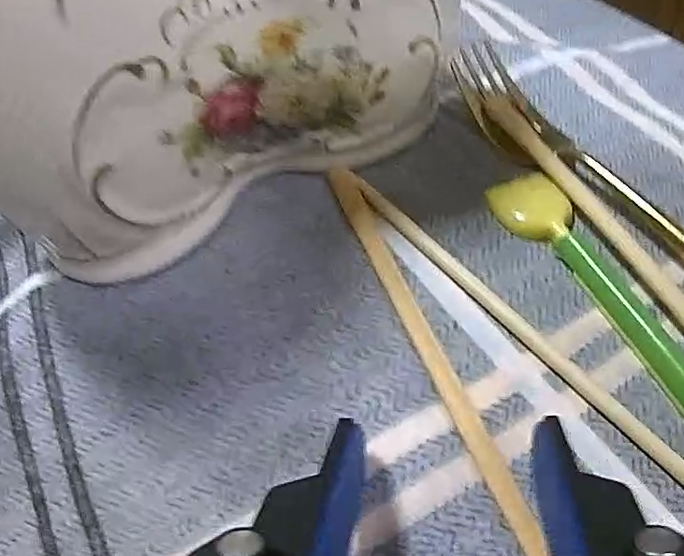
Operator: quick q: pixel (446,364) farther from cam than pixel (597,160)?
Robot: no
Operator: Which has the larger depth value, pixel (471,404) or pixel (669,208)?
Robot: pixel (669,208)
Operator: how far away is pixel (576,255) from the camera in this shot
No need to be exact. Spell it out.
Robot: sixteen centimetres
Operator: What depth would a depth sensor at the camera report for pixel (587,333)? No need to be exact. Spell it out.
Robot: fourteen centimetres
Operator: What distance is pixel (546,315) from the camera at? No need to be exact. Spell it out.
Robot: fifteen centimetres
